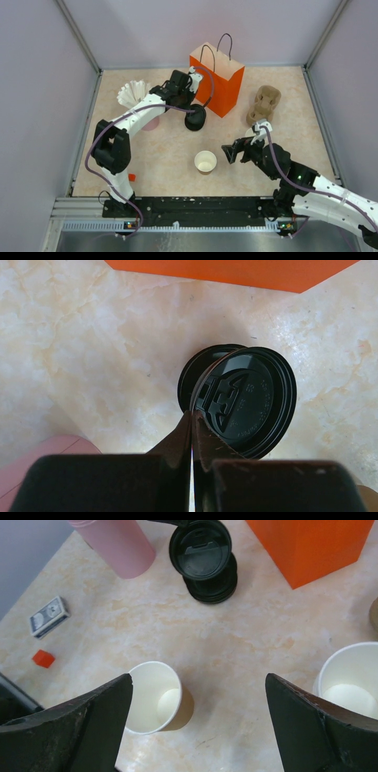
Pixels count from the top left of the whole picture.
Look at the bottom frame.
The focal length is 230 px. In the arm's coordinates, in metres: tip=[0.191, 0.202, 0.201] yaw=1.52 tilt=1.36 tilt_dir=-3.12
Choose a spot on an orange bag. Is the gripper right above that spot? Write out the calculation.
Orange bag: at (312, 546)
Where the gripper would land: (243, 723)
Gap right in the picture ≈ 0.123 m
Gap up in the picture ≈ 0.207 m
Picture right, in the arm's axes = (cos(yaw), sin(yaw)) = (cos(1.52), sin(1.52)) = (0.051, 0.999)
Picture up, in the arm's axes = (-sin(yaw), cos(yaw)) = (-0.999, 0.051)
Move = gap right · picture right + gap up · picture up = 0.123 · (0.051, 0.999) + 0.207 · (-0.999, 0.051) = (-0.201, 0.133) m
New position = tip + move = (0.191, 0.202) + (-0.201, 0.133) = (-0.010, 0.335) m
Distance to move = √((-0.201)² + 0.133²) = 0.241 m
Lined up (within 0.02 m)? 0.241 ≥ 0.02, so no
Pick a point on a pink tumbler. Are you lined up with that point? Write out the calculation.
Pink tumbler: at (118, 546)
Where the gripper would land: (243, 723)
Gap right in the picture ≈ -0.198 m
Gap up in the picture ≈ 0.316 m
Picture right, in the arm's axes = (cos(yaw), sin(yaw)) = (cos(1.52), sin(1.52)) = (0.051, 0.999)
Picture up, in the arm's axes = (-sin(yaw), cos(yaw)) = (-0.999, 0.051)
Move = gap right · picture right + gap up · picture up = -0.198 · (0.051, 0.999) + 0.316 · (-0.999, 0.051) = (-0.326, -0.182) m
New position = tip + move = (0.191, 0.202) + (-0.326, -0.182) = (-0.135, 0.020) m
Distance to move = √((-0.326)² + (-0.182)²) = 0.373 m
Lined up (within 0.02 m)? 0.373 ≥ 0.02, so no
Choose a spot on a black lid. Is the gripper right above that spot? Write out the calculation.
Black lid: at (200, 549)
Where the gripper would land: (243, 723)
Gap right in the picture ≈ -0.030 m
Gap up in the picture ≈ 0.231 m
Picture right, in the arm's axes = (cos(yaw), sin(yaw)) = (cos(1.52), sin(1.52)) = (0.051, 0.999)
Picture up, in the arm's axes = (-sin(yaw), cos(yaw)) = (-0.999, 0.051)
Move = gap right · picture right + gap up · picture up = -0.030 · (0.051, 0.999) + 0.231 · (-0.999, 0.051) = (-0.232, -0.018) m
New position = tip + move = (0.191, 0.202) + (-0.232, -0.018) = (-0.041, 0.184) m
Distance to move = √((-0.232)² + (-0.018)²) = 0.233 m
Lined up (within 0.02 m)? 0.233 ≥ 0.02, so no
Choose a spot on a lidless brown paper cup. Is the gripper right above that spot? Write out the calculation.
Lidless brown paper cup: at (155, 696)
Where the gripper would land: (243, 723)
Gap right in the picture ≈ -0.127 m
Gap up in the picture ≈ 0.043 m
Picture right, in the arm's axes = (cos(yaw), sin(yaw)) = (cos(1.52), sin(1.52)) = (0.051, 0.999)
Picture up, in the arm's axes = (-sin(yaw), cos(yaw)) = (-0.999, 0.051)
Move = gap right · picture right + gap up · picture up = -0.127 · (0.051, 0.999) + 0.043 · (-0.999, 0.051) = (-0.049, -0.125) m
New position = tip + move = (0.191, 0.202) + (-0.049, -0.125) = (0.142, 0.077) m
Distance to move = √((-0.049)² + (-0.125)²) = 0.134 m
Lined up (within 0.02 m)? 0.134 ≥ 0.02, so no
